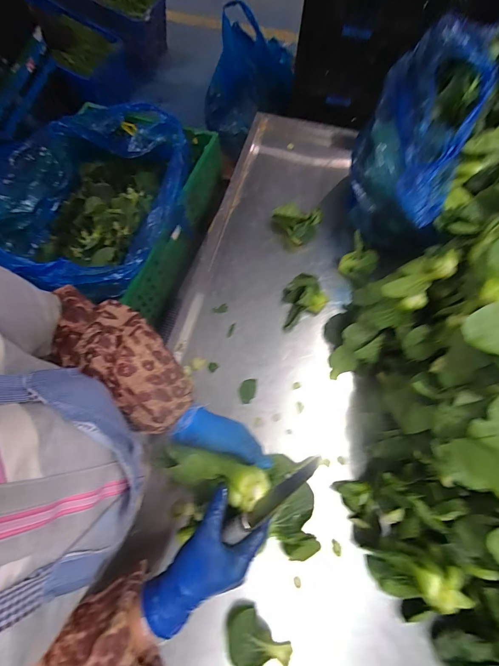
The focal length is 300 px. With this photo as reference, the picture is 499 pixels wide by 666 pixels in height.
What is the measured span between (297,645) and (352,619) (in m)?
0.08

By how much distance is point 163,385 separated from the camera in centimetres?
37.1

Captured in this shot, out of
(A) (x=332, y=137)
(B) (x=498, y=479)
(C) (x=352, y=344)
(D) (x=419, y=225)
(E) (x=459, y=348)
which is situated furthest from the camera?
(A) (x=332, y=137)

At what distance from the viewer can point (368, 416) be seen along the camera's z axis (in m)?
0.51

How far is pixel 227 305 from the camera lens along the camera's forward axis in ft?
1.95

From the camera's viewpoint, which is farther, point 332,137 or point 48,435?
point 332,137

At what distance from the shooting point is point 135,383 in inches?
14.22

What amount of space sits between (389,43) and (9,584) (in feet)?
5.00

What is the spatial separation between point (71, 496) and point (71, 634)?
157 millimetres

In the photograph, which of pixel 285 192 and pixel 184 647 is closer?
pixel 184 647

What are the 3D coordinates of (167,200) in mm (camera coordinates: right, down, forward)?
(-178, -287, 657)

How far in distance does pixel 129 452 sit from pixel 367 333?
1.310ft

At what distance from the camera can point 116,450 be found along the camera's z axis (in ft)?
1.03

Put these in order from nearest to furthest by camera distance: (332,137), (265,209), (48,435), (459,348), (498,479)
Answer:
(48,435) < (498,479) < (459,348) < (265,209) < (332,137)

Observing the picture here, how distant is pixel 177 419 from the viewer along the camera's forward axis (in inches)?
14.44

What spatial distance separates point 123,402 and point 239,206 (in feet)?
1.61

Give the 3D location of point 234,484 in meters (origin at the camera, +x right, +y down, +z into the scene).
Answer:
(-0.017, 0.168, 0.338)

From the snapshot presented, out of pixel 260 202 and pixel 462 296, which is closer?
pixel 462 296

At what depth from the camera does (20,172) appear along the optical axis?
716 mm

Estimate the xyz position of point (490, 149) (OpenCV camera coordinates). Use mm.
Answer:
(344, -262, 434)

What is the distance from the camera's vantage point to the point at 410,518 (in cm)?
44.3

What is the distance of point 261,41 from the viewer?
1310 millimetres

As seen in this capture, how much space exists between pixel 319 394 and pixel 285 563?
10.18 inches
